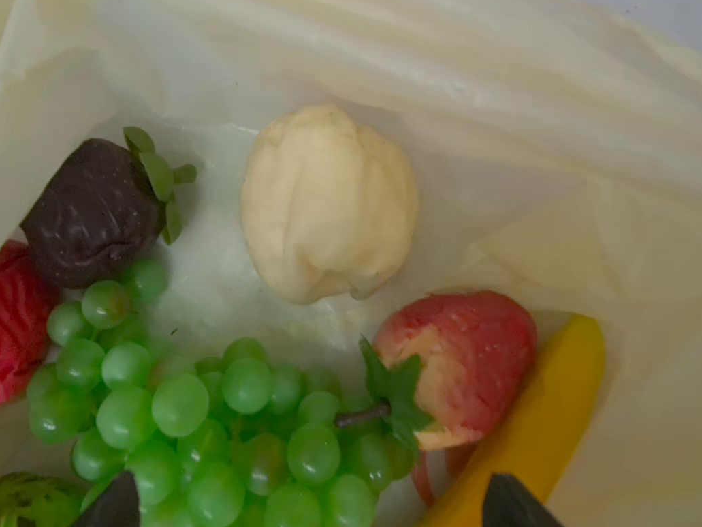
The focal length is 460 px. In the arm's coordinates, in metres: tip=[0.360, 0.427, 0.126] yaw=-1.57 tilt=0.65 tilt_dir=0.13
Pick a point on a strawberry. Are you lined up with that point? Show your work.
Strawberry: pixel (472, 333)
Going straight down, the gripper lands at: (324, 433)
Error right in the image: about 0.053 m
Error up in the image: about 0.030 m
Image right, in the arm's axes = (cos(yaw), sin(yaw)) = (cos(-1.57), sin(-1.57)) = (0.001, -1.000)
Image up, in the arm's axes = (-sin(yaw), cos(yaw)) = (1.000, 0.001)
Move = error right * image right + error up * image up = 0.053 * (0.001, -1.000) + 0.030 * (1.000, 0.001) = (0.030, -0.053) m
Target = tip + move = (0.360, 0.427) + (0.030, -0.053) = (0.390, 0.374) m
Length of the move = sqrt(0.030^2 + (-0.053)^2) = 0.061 m
Lined up (within 0.02 m)? 0.061 >= 0.02, so no
